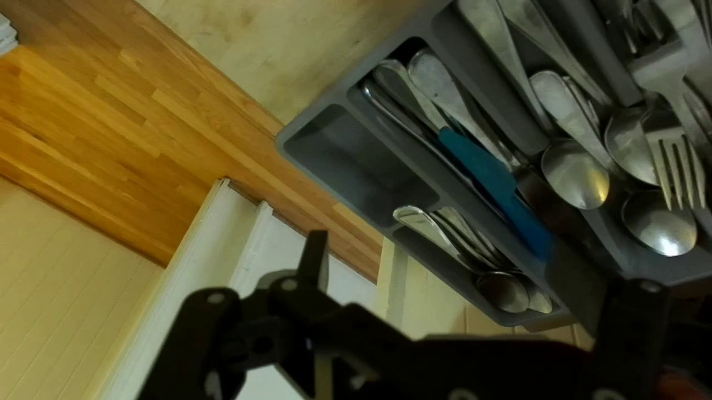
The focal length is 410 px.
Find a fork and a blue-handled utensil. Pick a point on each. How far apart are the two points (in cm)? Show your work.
Fork: pixel (676, 161), depth ~ 26.5 cm
Blue-handled utensil: pixel (492, 178), depth ~ 29.8 cm
Difference in the image plane ~ 10.8 cm
Depth difference = 29.8 - 26.5 = 3.3 cm
Total distance = sqrt(difference in the image plane**2 + depth difference**2) = sqrt(10.8**2 + 3.3**2) = 11.3 cm
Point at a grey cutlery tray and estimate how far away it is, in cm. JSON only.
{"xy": [356, 161], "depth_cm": 33.5}
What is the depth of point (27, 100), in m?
1.597
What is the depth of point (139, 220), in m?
2.022
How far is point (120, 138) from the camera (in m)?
1.648
